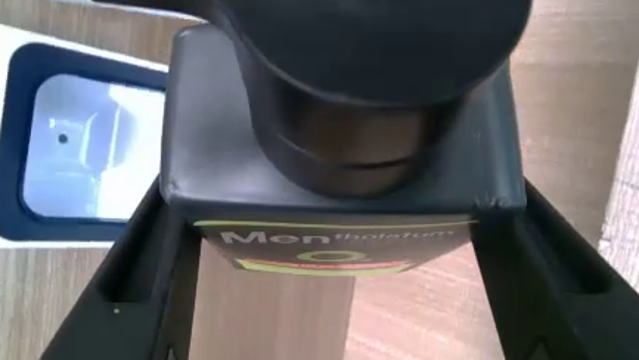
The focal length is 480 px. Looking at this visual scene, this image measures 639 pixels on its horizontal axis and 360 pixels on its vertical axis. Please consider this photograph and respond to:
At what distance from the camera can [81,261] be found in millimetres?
297

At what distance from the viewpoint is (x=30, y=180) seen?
0.21 m

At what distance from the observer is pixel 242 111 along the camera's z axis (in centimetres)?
9.0

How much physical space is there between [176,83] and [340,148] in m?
0.04

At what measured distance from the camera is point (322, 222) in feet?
0.31

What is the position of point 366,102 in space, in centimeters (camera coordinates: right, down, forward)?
(0.5, -0.9, 5.4)

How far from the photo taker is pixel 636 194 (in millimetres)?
229

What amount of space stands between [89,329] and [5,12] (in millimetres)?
230

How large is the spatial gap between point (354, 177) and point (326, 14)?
1.09 inches

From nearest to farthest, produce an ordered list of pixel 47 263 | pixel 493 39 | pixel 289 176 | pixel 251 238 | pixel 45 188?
pixel 493 39 → pixel 289 176 → pixel 251 238 → pixel 45 188 → pixel 47 263

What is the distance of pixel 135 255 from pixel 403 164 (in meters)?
0.05

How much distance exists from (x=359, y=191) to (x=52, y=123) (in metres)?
0.18

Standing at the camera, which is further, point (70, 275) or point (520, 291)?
point (70, 275)

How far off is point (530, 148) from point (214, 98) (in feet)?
1.19

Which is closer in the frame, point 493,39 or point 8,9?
point 493,39

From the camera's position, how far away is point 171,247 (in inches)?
3.56

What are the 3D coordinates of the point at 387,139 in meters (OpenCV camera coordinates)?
(0.009, -0.005, 0.063)

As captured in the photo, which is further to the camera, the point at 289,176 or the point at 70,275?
the point at 70,275

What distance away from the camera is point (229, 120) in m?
0.09

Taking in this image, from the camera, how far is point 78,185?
22.6cm

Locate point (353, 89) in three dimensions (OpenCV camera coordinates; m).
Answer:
(0.004, -0.010, 0.054)

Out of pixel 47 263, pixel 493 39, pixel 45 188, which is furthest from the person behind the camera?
pixel 47 263

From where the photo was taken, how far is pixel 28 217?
0.21 meters
